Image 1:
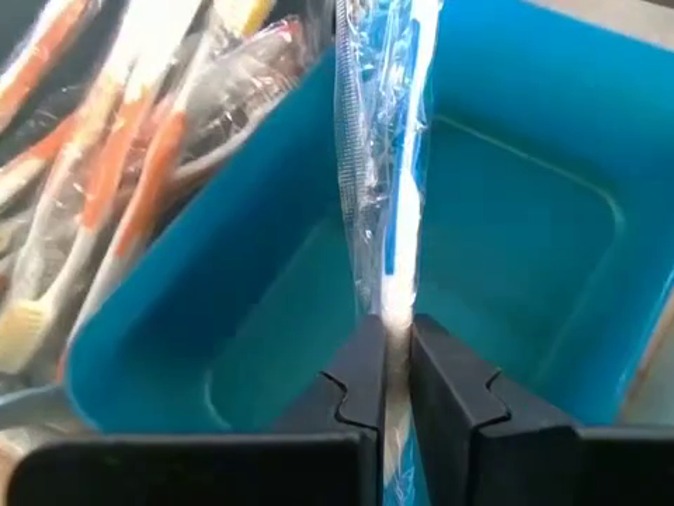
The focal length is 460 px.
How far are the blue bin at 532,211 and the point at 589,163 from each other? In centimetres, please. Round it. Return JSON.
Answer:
{"answer_cm": 3}
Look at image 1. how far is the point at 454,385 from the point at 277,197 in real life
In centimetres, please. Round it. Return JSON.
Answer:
{"answer_cm": 11}
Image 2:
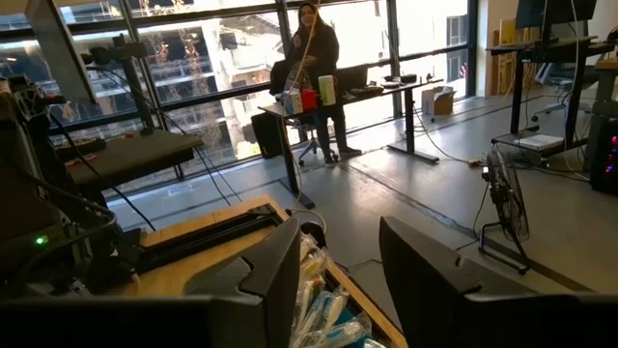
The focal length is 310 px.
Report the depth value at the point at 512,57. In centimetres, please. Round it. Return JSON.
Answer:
{"answer_cm": 487}
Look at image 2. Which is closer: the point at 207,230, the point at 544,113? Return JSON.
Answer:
{"answer": "point at 207,230"}
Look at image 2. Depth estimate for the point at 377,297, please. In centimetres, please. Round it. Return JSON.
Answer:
{"answer_cm": 162}
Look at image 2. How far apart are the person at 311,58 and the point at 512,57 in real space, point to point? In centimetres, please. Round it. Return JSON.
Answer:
{"answer_cm": 392}
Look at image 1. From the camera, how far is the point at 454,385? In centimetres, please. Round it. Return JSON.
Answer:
{"answer_cm": 7}
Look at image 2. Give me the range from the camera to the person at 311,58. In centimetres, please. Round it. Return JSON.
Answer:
{"answer_cm": 267}
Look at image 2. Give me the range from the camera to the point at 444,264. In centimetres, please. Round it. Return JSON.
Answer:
{"answer_cm": 7}
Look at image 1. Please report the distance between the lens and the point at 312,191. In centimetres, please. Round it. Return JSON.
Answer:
{"answer_cm": 18}
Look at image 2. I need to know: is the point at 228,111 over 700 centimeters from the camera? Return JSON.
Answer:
{"answer": false}
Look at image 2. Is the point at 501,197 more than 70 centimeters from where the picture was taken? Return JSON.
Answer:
{"answer": true}
